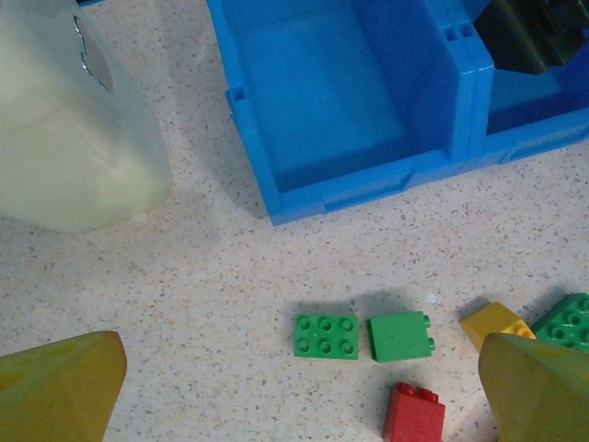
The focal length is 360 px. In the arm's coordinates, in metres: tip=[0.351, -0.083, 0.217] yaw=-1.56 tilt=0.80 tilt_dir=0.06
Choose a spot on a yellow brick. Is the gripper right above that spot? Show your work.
Yellow brick: at (493, 318)
Where the gripper would land: (313, 344)
Gap right in the image: about 0.134 m
Gap up in the image: about 0.020 m
Image right, in the arm's axes = (cos(yaw), sin(yaw)) = (cos(-1.56), sin(-1.56)) = (0.011, -1.000)
Image up, in the arm's axes = (-sin(yaw), cos(yaw)) = (1.000, 0.011)
Move = gap right * image right + gap up * image up = 0.134 * (0.011, -1.000) + 0.020 * (1.000, 0.011) = (0.021, -0.134) m
New position = tip + move = (0.351, -0.083) + (0.021, -0.134) = (0.372, -0.217) m
Distance to move = sqrt(0.021^2 + (-0.134)^2) = 0.136 m
Lined up (within 0.02 m)? 0.136 >= 0.02, so no
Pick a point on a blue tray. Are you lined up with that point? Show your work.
Blue tray: at (364, 100)
Where the gripper would land: (313, 344)
Gap right in the image: about 0.051 m
Gap up in the image: about 0.221 m
Image right, in the arm's axes = (cos(yaw), sin(yaw)) = (cos(-1.56), sin(-1.56)) = (0.011, -1.000)
Image up, in the arm's axes = (-sin(yaw), cos(yaw)) = (1.000, 0.011)
Move = gap right * image right + gap up * image up = 0.051 * (0.011, -1.000) + 0.221 * (1.000, 0.011) = (0.222, -0.049) m
New position = tip + move = (0.351, -0.083) + (0.222, -0.049) = (0.573, -0.132) m
Distance to move = sqrt(0.222^2 + (-0.049)^2) = 0.227 m
Lined up (within 0.02 m)? 0.227 >= 0.02, so no
